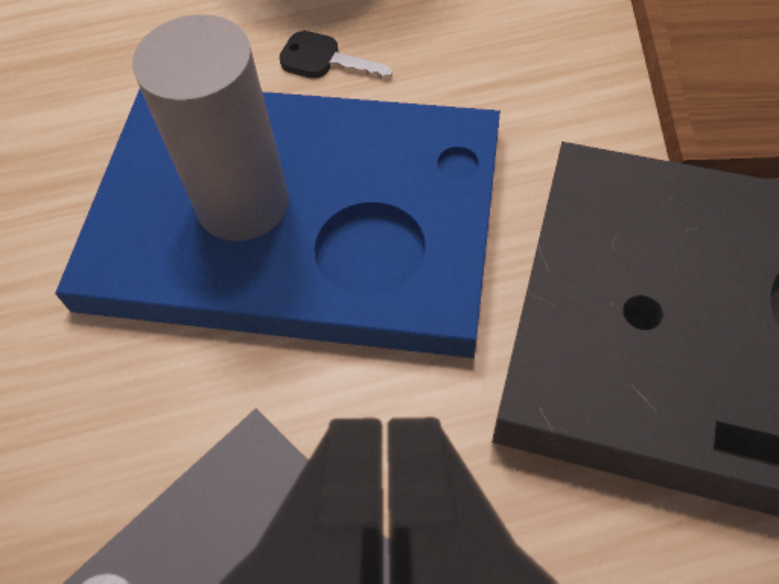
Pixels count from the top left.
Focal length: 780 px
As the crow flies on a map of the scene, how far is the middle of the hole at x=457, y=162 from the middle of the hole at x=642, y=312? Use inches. 3.1
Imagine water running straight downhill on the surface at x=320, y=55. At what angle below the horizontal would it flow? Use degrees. 1
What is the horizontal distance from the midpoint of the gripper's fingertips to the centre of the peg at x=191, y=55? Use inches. 5.1
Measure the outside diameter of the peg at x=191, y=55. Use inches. 1.2
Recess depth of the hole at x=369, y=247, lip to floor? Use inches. 0.3
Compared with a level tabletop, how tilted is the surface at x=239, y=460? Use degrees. 0
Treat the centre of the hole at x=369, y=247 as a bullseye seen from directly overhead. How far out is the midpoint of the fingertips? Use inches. 3.9
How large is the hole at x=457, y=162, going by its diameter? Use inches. 0.6
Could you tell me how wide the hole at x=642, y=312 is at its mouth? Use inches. 0.4
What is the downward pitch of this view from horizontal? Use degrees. 60
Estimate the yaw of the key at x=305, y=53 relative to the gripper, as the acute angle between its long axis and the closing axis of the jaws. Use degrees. 22
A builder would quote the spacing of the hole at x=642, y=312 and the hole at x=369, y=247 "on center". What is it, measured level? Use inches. 3.3
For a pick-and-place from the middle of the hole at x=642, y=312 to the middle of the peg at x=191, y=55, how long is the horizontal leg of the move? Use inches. 5.2
